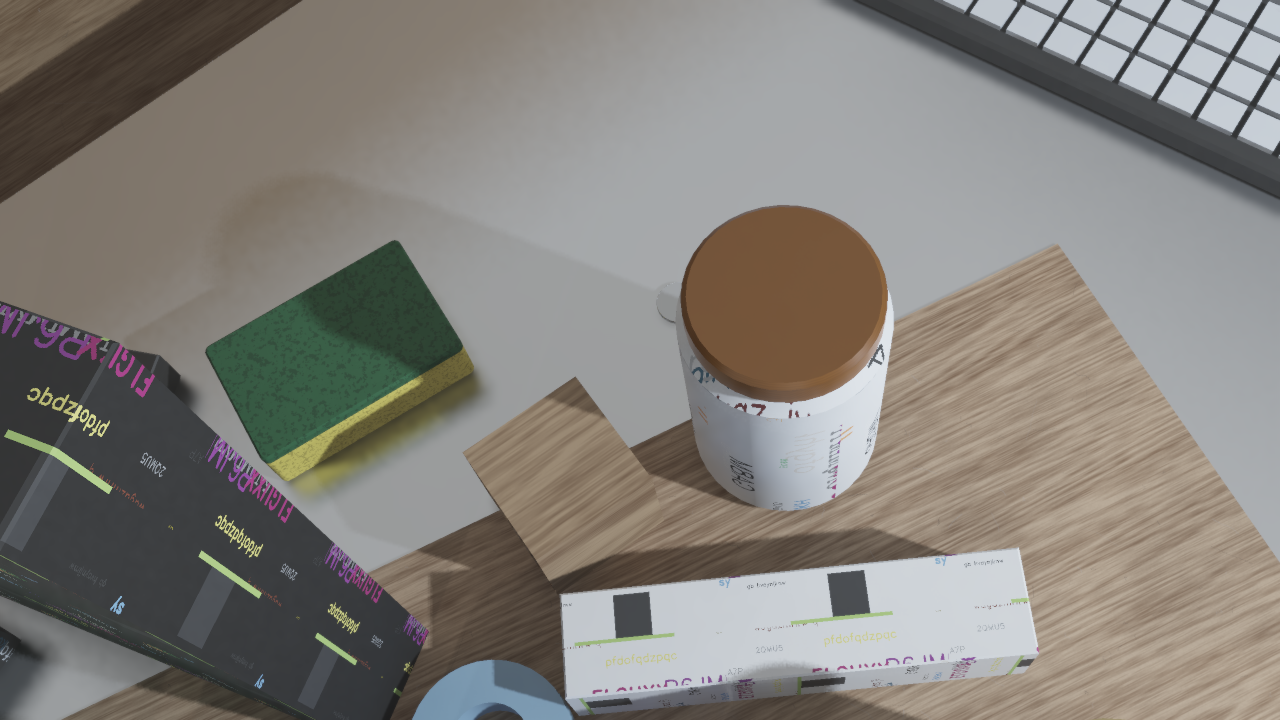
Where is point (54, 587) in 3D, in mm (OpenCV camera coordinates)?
(-143, 55, 339)

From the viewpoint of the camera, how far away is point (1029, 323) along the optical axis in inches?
23.92

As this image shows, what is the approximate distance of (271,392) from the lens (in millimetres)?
598

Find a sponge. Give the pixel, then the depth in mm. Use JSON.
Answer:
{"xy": [338, 361], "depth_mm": 601}

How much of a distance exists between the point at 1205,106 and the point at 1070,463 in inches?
7.03

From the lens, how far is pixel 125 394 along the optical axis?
1.050ft

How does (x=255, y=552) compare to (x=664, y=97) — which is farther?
(x=664, y=97)

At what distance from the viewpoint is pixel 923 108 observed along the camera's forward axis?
2.158ft

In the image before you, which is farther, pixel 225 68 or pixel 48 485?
pixel 225 68

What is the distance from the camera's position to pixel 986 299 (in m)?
0.614

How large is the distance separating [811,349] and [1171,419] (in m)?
0.203

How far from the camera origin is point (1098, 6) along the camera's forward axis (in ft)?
2.135

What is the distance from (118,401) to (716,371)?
214mm

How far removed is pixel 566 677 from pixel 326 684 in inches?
3.57

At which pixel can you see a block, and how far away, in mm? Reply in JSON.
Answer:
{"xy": [566, 484], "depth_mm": 541}

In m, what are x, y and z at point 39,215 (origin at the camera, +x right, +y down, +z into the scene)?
(-0.295, -0.071, 0.683)

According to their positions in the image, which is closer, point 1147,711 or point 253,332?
point 1147,711

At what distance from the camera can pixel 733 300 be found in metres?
0.479

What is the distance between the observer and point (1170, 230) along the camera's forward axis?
0.620m
